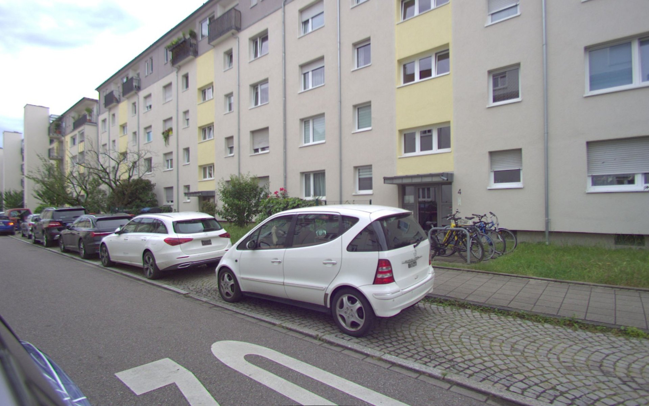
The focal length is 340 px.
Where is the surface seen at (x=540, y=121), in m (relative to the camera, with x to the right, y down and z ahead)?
(6.87, -2.42, 10.49)

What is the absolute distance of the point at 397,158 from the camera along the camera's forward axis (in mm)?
13747

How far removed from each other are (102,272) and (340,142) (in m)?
10.4

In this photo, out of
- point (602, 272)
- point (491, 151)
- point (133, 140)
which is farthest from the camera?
point (133, 140)

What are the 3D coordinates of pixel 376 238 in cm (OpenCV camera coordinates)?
(71, 44, 416)

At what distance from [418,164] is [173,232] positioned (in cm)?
932

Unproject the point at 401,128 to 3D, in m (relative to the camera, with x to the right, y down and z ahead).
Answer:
(3.30, -2.87, 13.62)

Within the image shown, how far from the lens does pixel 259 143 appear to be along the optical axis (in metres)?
20.0

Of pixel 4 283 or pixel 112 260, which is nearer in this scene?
pixel 4 283

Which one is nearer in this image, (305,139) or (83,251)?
(83,251)

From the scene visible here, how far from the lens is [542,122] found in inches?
411

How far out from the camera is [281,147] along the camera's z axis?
723 inches

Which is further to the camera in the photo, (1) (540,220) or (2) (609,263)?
(1) (540,220)

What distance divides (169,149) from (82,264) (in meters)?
18.5

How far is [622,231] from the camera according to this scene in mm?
9246

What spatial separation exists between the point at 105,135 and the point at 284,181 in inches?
1175

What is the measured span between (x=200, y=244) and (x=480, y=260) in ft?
20.7

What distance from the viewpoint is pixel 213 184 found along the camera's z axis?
75.3ft

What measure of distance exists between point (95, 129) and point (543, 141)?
49337 millimetres

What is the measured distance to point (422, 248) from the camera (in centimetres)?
446

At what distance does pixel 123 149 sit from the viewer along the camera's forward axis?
3386cm

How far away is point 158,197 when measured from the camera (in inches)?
1126

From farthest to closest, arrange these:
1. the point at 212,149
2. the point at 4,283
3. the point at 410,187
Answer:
1. the point at 212,149
2. the point at 410,187
3. the point at 4,283
